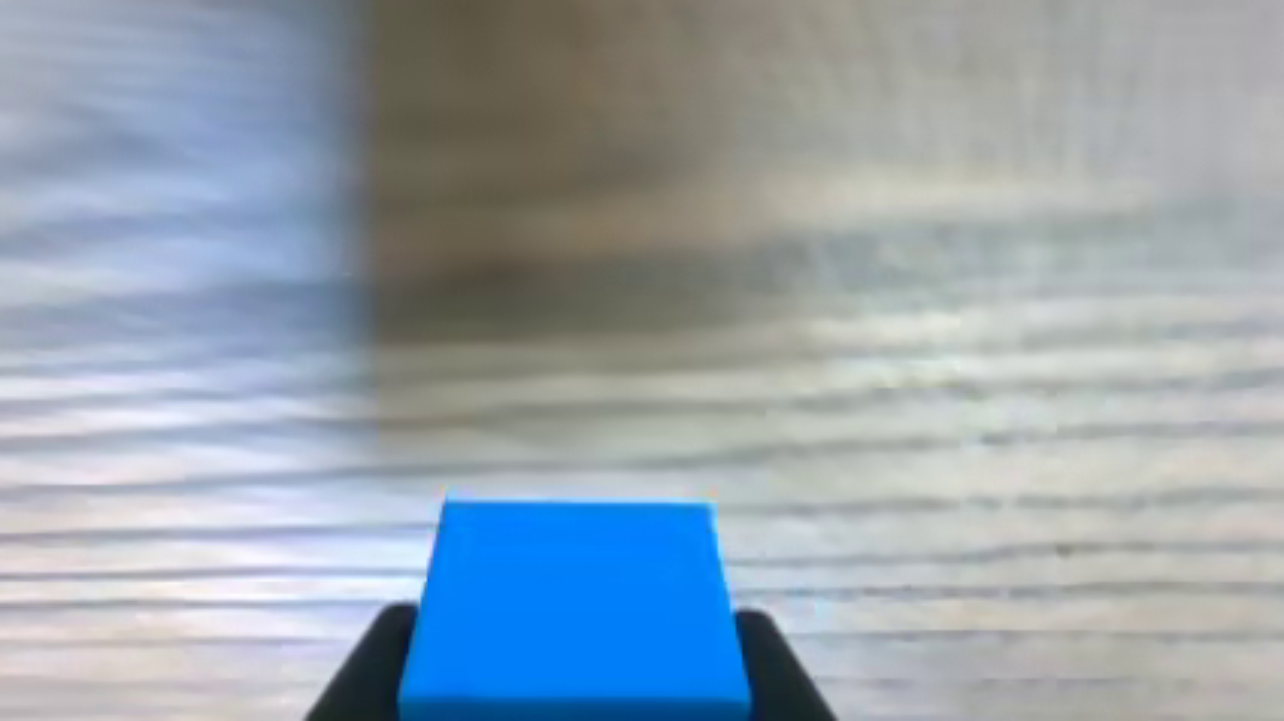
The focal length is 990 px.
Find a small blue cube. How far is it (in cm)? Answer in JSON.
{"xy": [576, 674], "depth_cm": 7.7}
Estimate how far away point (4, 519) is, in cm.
14.7
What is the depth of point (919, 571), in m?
0.148
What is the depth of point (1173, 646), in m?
0.154
